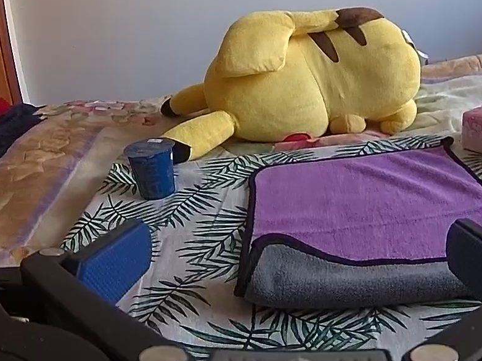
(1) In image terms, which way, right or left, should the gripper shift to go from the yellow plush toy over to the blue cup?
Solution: Left
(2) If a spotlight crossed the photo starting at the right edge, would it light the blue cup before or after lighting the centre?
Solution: After
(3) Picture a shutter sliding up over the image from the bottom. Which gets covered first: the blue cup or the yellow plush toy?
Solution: The blue cup
